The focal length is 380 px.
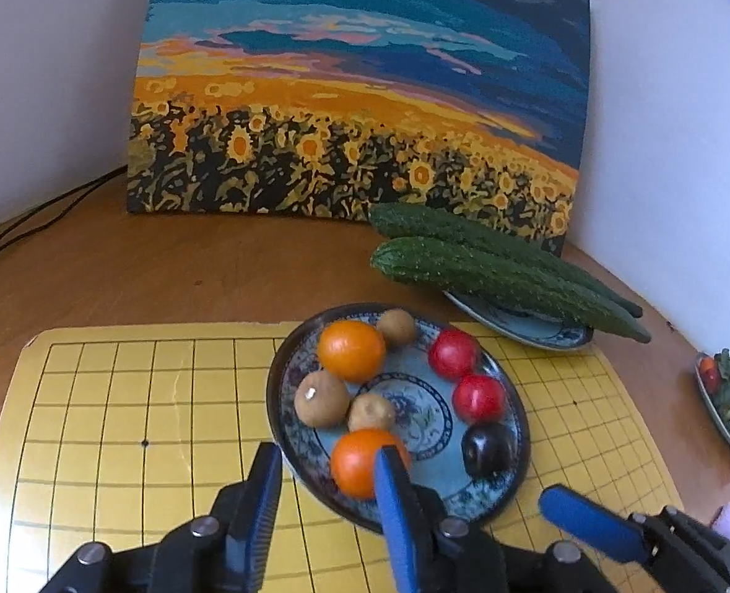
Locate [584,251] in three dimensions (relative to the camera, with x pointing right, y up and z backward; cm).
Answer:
(34.2, 8.2, -52.0)

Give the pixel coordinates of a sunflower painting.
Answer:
(360,90)

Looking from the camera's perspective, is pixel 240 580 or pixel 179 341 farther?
pixel 179 341

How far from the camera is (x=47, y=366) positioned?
6.15 inches

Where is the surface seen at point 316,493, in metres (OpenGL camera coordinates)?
(-0.019, -0.079, -0.137)

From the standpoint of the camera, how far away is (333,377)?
6.76 inches

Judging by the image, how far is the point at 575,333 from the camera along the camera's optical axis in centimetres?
29.1

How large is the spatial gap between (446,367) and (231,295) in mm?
147

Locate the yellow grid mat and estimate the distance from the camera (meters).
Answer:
[143, 430], 0.150 meters

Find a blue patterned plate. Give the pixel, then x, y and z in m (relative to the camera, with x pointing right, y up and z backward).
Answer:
[489,492], at (0.065, -0.095, -0.165)

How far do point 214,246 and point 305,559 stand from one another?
0.783 feet

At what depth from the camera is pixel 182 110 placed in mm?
276

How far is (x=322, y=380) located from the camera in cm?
16.8

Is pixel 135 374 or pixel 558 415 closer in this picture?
pixel 135 374

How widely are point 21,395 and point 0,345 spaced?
6.0cm

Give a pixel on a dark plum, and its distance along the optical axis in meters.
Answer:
(489, 448), 0.165 meters

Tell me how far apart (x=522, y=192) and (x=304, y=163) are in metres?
0.242

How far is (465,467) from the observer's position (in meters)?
0.169

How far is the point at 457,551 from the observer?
0.064m

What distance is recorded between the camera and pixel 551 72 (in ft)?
1.151
